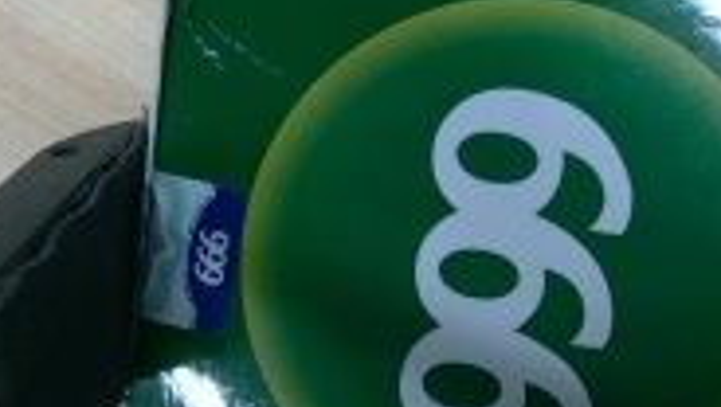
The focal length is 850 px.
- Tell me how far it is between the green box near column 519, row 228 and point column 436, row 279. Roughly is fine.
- 1 cm or so.
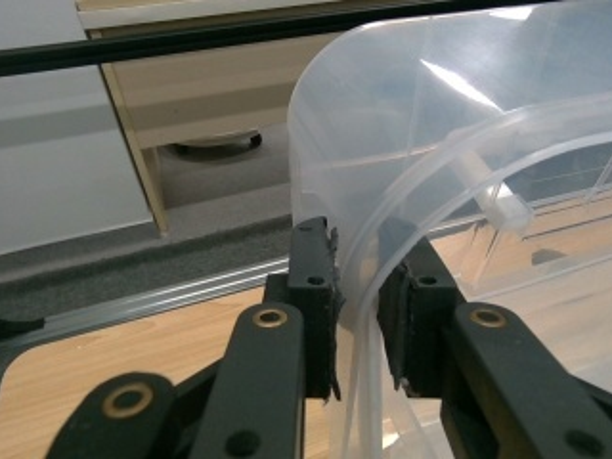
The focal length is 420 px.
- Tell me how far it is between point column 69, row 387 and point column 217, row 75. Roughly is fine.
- 104 cm or so.
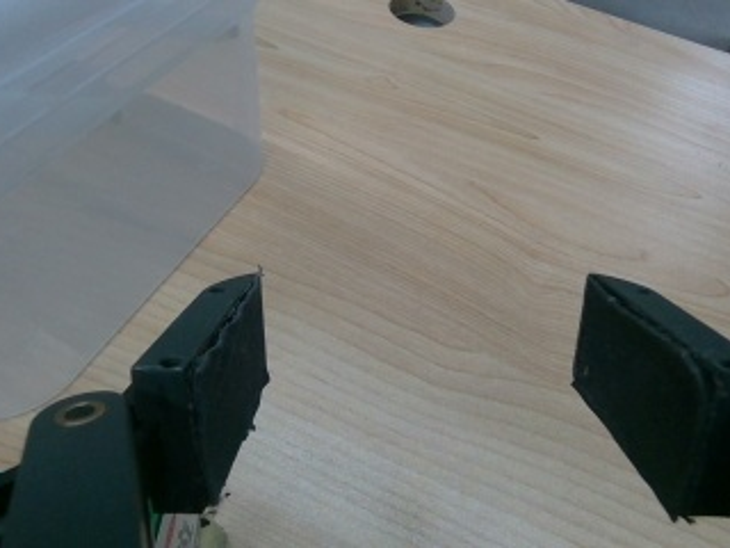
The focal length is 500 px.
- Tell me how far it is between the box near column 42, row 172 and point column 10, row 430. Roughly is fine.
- 10 cm or so.
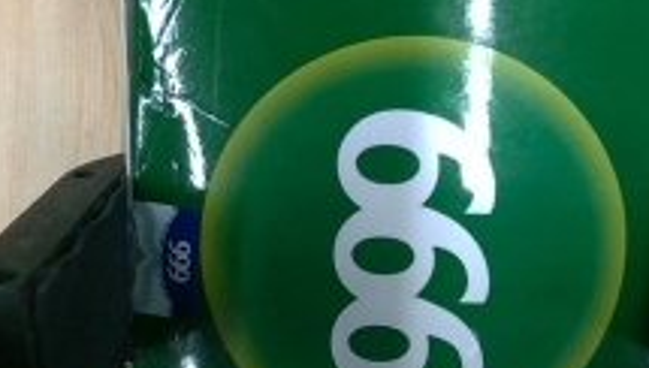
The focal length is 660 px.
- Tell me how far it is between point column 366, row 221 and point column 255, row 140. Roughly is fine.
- 2 cm or so.
